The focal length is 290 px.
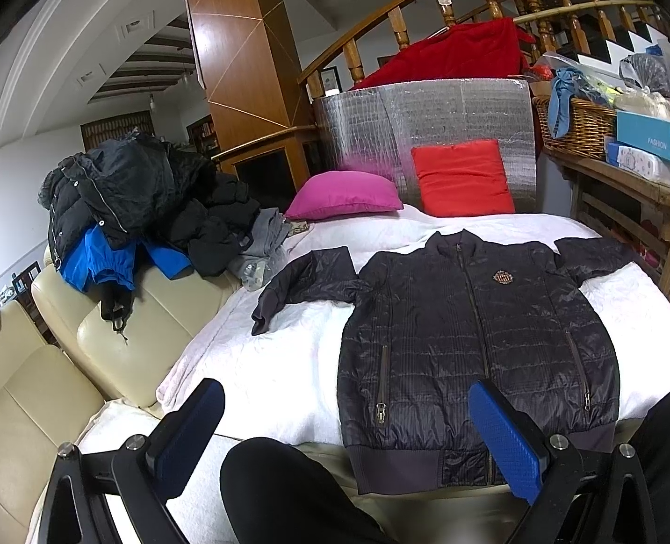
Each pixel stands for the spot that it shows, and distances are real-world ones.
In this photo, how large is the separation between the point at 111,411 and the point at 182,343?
0.294 meters

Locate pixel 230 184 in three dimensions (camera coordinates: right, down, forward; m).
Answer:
(-0.356, -0.303, 0.907)

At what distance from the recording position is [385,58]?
3.381 m

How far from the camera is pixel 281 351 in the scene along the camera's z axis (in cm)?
56.6

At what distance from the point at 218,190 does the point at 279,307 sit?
46.6cm

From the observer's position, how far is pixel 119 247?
539 millimetres

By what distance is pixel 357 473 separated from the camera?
12.23 inches

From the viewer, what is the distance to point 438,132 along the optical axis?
114.4 cm

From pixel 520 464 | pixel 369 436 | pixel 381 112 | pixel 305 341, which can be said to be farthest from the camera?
pixel 381 112

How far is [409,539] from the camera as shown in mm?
438

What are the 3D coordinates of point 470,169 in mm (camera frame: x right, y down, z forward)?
(570, -448, 1074)

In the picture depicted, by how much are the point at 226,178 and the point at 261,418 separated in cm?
78.3

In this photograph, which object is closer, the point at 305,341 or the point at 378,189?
the point at 305,341

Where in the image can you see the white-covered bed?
(276, 364)

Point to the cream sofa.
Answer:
(42, 397)

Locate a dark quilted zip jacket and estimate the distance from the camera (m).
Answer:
[477, 346], 0.418 m

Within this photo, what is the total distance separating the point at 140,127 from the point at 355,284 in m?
4.834

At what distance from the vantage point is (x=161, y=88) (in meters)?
3.382

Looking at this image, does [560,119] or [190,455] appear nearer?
[190,455]

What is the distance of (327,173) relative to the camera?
1.083 m
